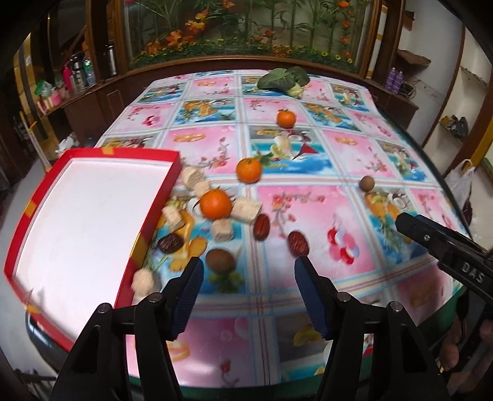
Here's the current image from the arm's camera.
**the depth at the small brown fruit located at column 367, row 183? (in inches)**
Its depth is about 9.3 inches.

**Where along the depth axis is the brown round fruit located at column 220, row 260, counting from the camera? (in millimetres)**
It's about 158 millimetres away.

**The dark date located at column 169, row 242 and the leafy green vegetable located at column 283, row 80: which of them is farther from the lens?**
The leafy green vegetable is the farther one.

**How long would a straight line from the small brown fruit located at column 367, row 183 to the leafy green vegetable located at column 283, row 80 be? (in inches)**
It's about 14.1 inches.

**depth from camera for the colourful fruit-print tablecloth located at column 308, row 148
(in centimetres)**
Approximately 29.1 centimetres.

